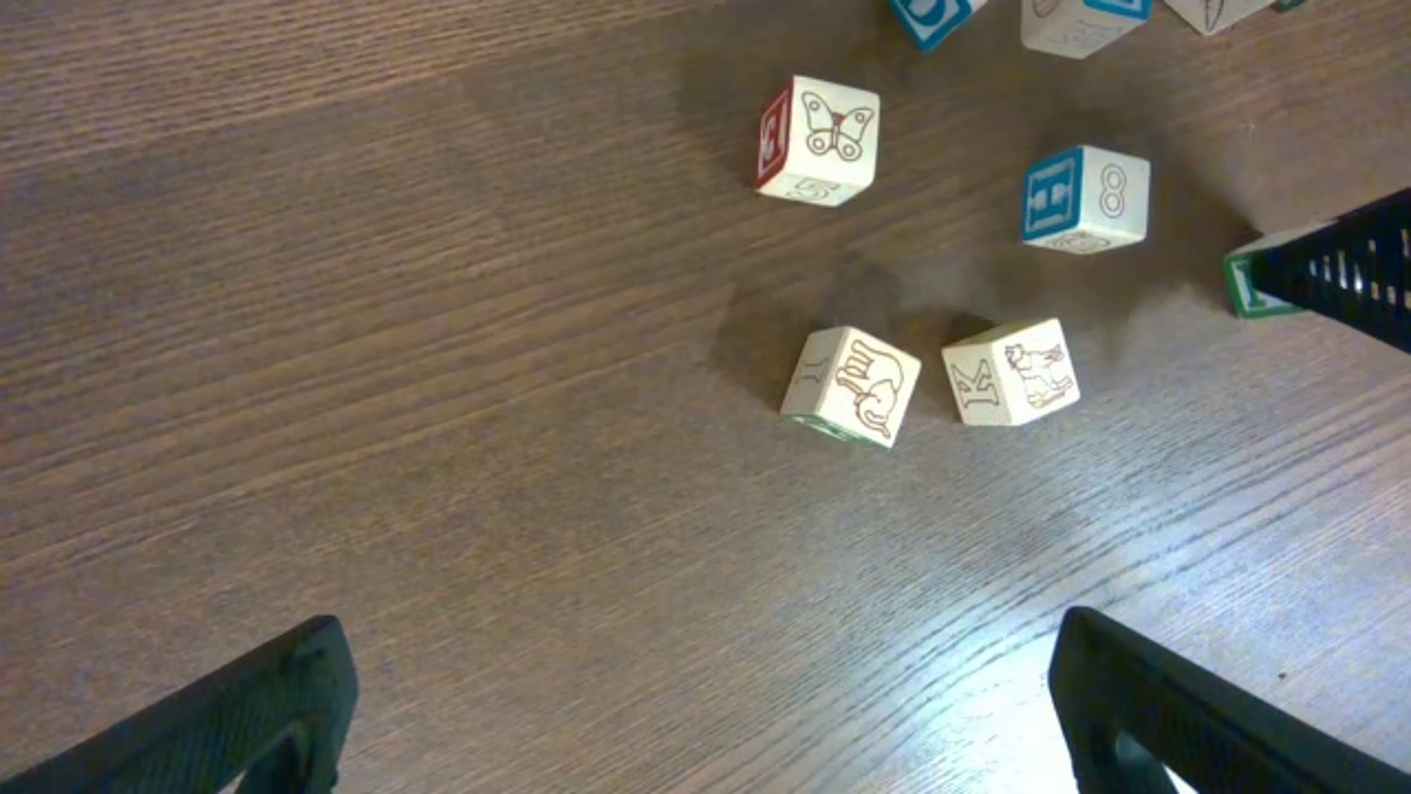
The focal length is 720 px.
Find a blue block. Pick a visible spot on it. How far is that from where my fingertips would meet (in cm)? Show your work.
Where the fingertips would meet: pixel (701, 652), depth ≈ 9.5 cm
Blue block: pixel (1054, 175), depth ≈ 26.4 cm
Ahead = object depth - fingertip depth = 26.4 - 9.5 = 16.9 cm
Right of the fingertips ≈ 12.9 cm
Down from the fingertips ≈ -11.7 cm
Distance = √(ahead² + right² + down²) = √(16.9² + 12.9² + (-11.7)²) = 24.3 cm
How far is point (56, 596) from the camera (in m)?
0.192
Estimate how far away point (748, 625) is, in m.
0.246
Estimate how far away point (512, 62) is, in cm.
22.8
